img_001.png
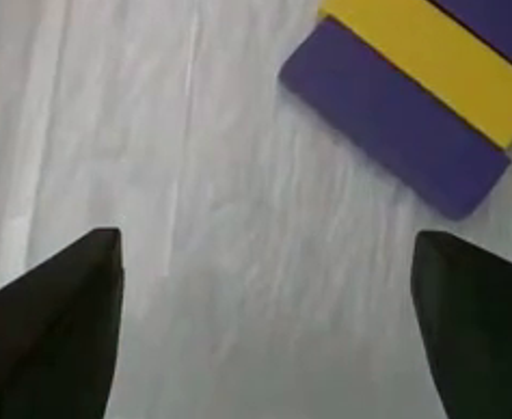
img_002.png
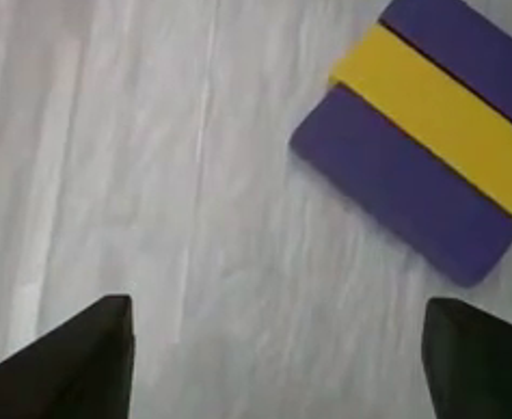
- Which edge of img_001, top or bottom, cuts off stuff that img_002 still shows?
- top
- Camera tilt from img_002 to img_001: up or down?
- down
